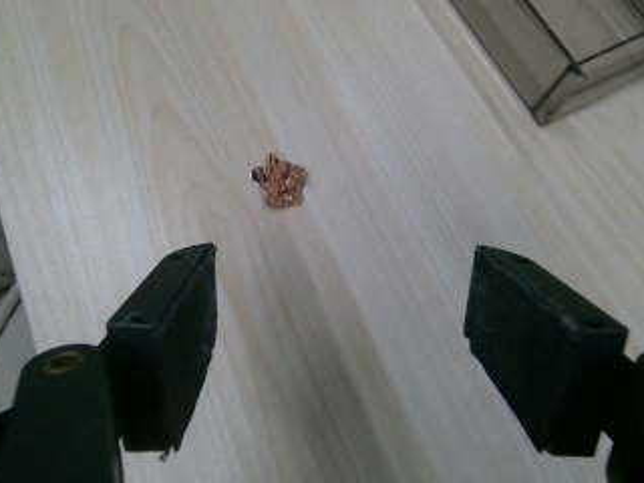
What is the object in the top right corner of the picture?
It is a see-through, smoky-coloured container with straight edges.
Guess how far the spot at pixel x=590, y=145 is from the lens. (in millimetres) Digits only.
175
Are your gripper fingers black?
Yes, they're black.
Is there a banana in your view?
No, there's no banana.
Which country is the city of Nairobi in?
Kenya.
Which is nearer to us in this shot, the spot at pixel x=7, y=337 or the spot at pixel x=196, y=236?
spot at pixel x=196, y=236
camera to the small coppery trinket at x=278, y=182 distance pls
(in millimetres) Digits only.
160
